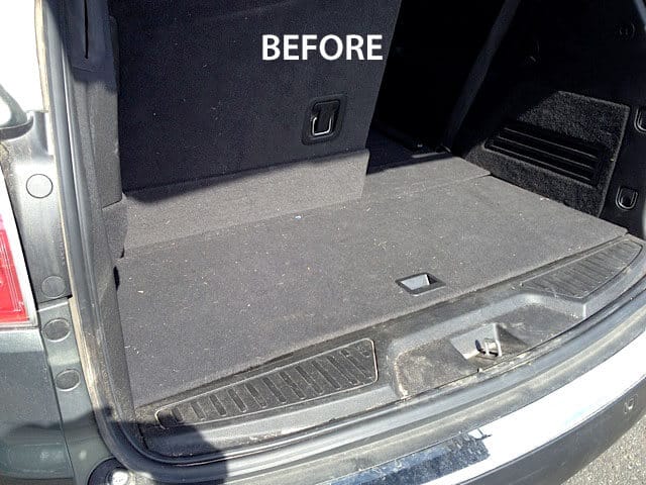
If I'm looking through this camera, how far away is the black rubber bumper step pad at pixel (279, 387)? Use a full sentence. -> The black rubber bumper step pad at pixel (279, 387) appears at a camera distance of 150.6 centimetres.
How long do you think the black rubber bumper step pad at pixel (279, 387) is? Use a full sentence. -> Lengthwise, the black rubber bumper step pad at pixel (279, 387) comes in at around 36.0 centimetres.
